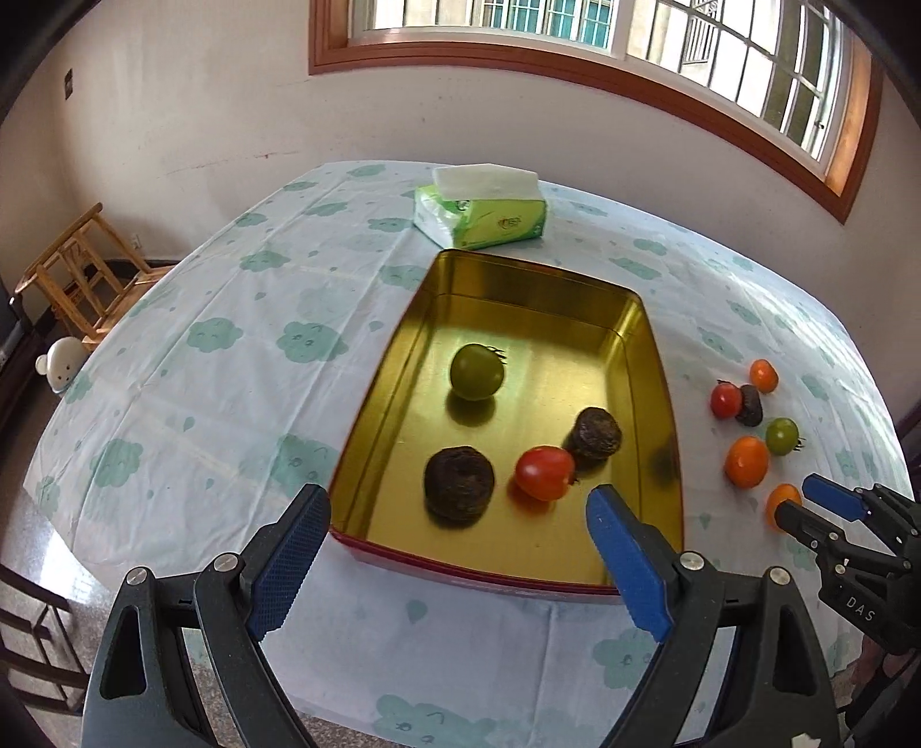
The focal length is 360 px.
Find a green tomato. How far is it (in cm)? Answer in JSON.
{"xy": [478, 372], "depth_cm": 22.4}
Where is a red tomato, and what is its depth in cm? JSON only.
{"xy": [545, 471], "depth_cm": 18.6}
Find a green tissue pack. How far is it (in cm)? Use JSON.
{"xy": [481, 221], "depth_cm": 34.4}
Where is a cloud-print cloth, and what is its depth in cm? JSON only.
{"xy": [222, 396], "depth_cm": 23.0}
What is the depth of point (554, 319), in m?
0.306
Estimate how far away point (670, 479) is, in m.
0.171
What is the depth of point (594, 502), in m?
0.105
